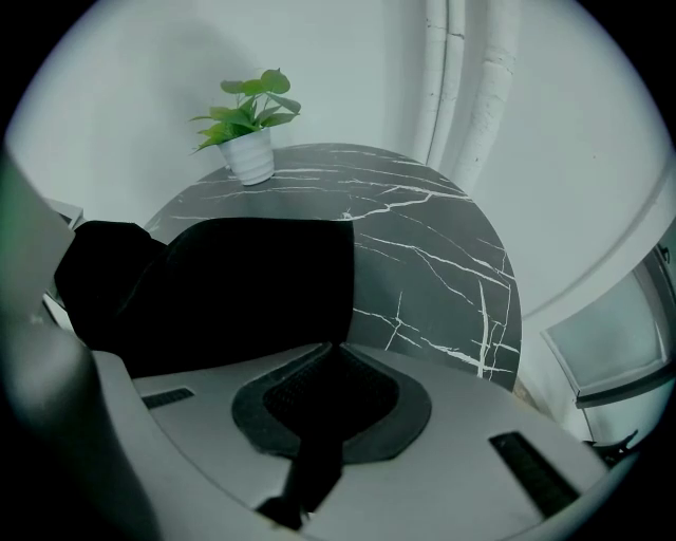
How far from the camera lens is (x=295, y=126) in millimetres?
459

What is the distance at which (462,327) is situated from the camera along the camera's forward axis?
108 mm

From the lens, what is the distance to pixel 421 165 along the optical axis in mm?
304

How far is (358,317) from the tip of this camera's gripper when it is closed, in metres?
0.032

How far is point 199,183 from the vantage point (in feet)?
1.239

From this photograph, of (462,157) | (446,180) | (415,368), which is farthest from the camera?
(462,157)

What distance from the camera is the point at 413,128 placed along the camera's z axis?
0.401 m

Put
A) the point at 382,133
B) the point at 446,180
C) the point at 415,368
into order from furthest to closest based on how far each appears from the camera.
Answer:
the point at 382,133 → the point at 446,180 → the point at 415,368

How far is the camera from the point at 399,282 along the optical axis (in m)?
0.138

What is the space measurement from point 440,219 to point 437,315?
0.454ft

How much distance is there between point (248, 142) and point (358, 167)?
0.704 ft

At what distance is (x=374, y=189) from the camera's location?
23.6 centimetres

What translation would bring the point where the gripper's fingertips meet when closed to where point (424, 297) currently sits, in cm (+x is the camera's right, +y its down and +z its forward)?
(8.2, -2.8, 2.1)

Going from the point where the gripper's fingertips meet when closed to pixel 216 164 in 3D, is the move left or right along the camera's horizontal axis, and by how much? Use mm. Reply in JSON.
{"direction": "left", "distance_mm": 413}

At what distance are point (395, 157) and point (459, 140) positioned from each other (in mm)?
243

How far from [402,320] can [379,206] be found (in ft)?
0.507

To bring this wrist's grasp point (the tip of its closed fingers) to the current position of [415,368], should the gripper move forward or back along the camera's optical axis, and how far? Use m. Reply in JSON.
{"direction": "back", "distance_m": 0.038}

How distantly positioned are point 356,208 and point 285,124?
1.754 ft

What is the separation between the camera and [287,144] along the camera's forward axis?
1.620 feet

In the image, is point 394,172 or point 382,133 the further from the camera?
point 382,133

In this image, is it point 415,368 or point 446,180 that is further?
point 446,180

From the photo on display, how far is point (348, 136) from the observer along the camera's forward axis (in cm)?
49.4

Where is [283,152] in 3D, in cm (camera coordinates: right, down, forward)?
(-16.7, -36.2, 42.0)

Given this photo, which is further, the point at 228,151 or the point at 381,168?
the point at 381,168

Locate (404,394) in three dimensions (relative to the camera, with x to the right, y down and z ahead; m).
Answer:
(0.026, 0.050, 0.050)

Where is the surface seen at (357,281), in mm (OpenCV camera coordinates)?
(18, 12, 142)

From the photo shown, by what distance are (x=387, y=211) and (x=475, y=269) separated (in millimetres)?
127
